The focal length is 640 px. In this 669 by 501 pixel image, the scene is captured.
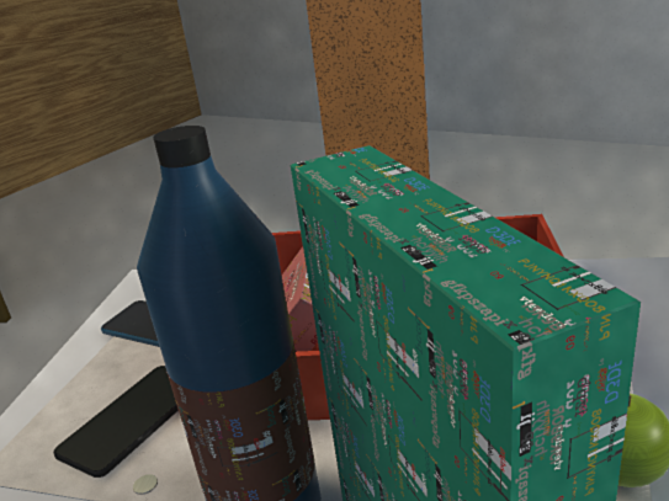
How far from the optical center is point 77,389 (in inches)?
27.08

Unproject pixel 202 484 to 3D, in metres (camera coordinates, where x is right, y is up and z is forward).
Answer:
(-0.096, -0.171, 0.469)

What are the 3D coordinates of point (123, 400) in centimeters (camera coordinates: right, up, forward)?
(-21.1, -15.1, 64.8)

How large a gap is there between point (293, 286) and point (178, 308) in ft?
0.96

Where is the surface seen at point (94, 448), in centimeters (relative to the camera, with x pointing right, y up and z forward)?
(-21.9, -18.1, 59.1)

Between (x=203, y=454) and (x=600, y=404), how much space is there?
0.30 m

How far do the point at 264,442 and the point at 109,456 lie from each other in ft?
0.72

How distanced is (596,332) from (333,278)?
6.73 inches

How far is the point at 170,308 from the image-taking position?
38.4 centimetres

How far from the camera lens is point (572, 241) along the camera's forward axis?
2.65m

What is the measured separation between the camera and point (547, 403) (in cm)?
20.9

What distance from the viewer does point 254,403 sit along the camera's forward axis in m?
0.42

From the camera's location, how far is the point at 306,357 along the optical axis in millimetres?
566

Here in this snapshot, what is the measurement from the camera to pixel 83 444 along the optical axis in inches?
23.50

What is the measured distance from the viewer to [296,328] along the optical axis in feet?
2.04

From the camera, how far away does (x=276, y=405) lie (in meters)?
0.43
